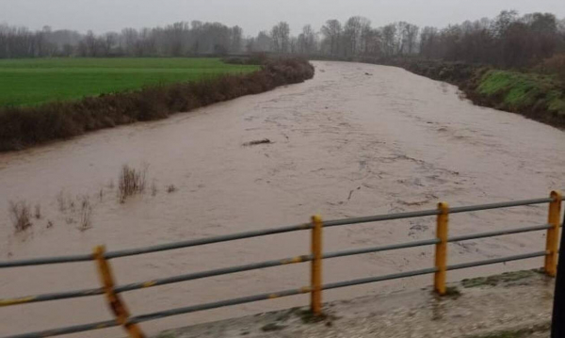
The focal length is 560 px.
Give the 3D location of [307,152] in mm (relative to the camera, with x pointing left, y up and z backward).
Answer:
(-935, 600, -20797)

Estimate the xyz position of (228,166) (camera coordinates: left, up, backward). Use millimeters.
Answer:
(1830, 95, -18766)

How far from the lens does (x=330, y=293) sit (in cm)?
904

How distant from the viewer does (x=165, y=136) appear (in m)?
24.6

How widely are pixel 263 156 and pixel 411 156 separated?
5.34 m

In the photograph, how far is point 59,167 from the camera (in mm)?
18953

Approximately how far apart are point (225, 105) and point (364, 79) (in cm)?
2684

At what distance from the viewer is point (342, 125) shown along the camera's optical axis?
2688 cm

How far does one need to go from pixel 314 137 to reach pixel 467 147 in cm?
621

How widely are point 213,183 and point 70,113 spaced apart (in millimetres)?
11600

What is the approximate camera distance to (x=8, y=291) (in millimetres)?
9430

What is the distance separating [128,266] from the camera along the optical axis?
33.5 ft

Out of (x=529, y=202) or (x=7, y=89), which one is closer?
(x=529, y=202)

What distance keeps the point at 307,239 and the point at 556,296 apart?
8.65 meters

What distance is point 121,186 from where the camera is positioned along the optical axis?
1520 cm

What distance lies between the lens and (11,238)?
39.3 ft

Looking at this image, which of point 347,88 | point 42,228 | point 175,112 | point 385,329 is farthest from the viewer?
point 347,88

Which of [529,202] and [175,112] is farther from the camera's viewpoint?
[175,112]

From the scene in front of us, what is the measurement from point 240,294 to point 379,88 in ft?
129

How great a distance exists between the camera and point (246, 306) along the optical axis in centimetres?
888

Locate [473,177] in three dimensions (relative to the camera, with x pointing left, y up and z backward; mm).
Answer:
(-5881, -261, -17125)

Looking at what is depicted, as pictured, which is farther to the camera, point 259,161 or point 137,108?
point 137,108

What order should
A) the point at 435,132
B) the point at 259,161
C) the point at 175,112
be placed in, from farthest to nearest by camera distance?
the point at 175,112, the point at 435,132, the point at 259,161
